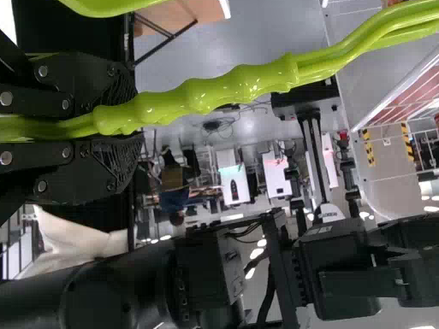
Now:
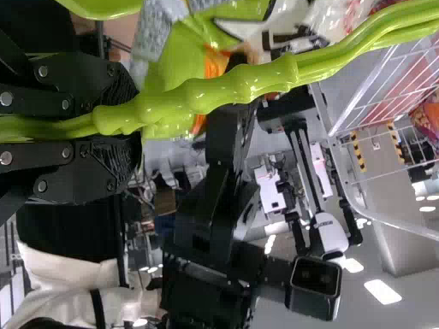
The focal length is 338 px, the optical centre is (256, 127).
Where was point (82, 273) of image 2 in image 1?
[92, 240]
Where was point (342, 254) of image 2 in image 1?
hidden
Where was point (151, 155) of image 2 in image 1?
[162, 131]
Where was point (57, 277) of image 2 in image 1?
[69, 242]
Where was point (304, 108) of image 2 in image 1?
[319, 97]
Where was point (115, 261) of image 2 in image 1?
[124, 231]
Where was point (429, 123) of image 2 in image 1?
out of view
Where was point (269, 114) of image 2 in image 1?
[284, 101]
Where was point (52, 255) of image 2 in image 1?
[66, 220]
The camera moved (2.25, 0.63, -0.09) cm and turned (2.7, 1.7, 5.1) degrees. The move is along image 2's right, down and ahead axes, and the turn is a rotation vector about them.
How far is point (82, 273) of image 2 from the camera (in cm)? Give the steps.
In image 1: (92, 240)
Lens distortion: small
With the camera's turn undone = (92, 240) rotated by (-2.7, -1.7, -5.1) degrees = (88, 275)
Parallax in x = 88 - 82 = 6 px, too small to triangulate
Estimated depth ≈ 100.4 cm
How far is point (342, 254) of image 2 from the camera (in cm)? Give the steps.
In image 1: hidden, so can't triangulate
Estimated depth ≈ 234.0 cm
